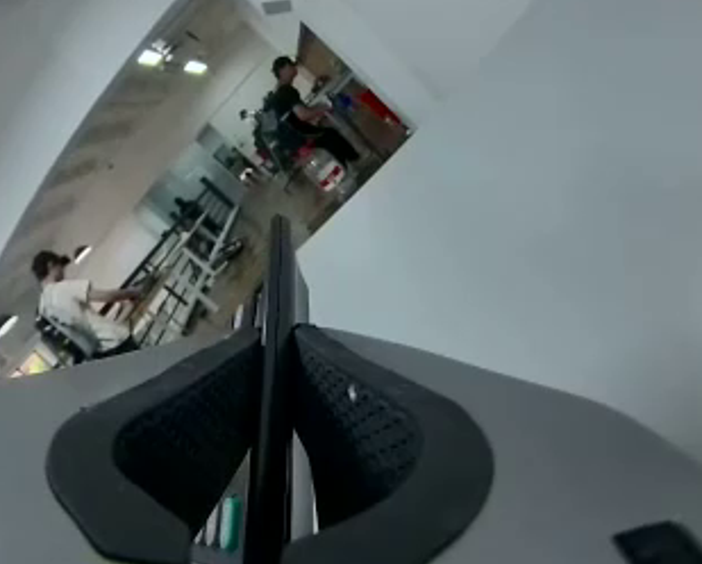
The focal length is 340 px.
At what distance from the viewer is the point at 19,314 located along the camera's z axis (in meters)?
3.80

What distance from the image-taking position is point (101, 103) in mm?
1780

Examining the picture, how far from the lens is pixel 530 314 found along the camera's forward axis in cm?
32.3

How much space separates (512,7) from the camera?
0.74m

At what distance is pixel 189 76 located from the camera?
3.93 meters

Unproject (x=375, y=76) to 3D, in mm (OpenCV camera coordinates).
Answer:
(207, -1252, 1905)

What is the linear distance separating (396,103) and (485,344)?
206.1cm

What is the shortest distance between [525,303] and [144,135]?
548.5 centimetres

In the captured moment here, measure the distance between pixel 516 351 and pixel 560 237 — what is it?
0.12 m

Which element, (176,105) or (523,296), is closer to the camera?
(523,296)

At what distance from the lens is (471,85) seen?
0.64 metres

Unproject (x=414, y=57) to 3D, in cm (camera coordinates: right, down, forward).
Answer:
(40.2, -116.8, 161.4)

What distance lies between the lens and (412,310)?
1.445 feet

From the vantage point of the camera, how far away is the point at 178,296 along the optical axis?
3866 mm

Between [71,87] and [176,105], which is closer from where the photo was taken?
[71,87]

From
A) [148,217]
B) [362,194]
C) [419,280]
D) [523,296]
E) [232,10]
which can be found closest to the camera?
[523,296]

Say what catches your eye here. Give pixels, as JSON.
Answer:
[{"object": "calculator", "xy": [266, 335]}]

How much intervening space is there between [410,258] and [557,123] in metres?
0.27
